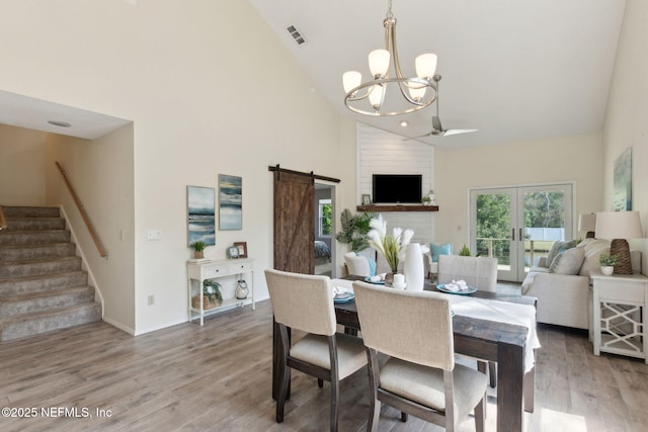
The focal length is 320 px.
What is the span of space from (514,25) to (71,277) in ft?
21.9

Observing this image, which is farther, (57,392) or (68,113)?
(68,113)

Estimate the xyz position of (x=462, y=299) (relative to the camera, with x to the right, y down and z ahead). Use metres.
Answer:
(0.95, 0.58, 2.22)

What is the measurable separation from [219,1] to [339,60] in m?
2.05

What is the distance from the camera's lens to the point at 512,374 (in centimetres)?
147

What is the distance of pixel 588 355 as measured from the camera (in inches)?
120

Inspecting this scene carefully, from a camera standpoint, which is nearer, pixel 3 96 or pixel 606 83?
pixel 3 96

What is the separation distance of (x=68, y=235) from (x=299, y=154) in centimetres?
395

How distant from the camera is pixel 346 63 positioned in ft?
18.2

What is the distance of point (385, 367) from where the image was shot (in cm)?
179

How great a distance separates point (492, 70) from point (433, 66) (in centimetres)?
293

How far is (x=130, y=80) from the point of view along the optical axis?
3637 millimetres

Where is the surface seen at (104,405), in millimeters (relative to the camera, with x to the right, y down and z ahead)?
(-1579, 1364, 2318)

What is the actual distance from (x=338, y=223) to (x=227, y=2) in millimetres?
4426

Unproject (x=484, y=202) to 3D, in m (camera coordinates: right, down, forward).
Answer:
(3.47, -0.28, 6.95)

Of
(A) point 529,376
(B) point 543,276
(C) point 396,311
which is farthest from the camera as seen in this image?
(B) point 543,276

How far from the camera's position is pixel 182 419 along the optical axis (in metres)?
2.14

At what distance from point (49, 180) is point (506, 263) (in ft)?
29.7

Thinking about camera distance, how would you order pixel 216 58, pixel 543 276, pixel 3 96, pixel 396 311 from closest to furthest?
1. pixel 396 311
2. pixel 3 96
3. pixel 543 276
4. pixel 216 58

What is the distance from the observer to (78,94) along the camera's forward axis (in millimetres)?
3252

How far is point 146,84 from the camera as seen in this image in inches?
149

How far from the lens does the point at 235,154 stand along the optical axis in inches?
191
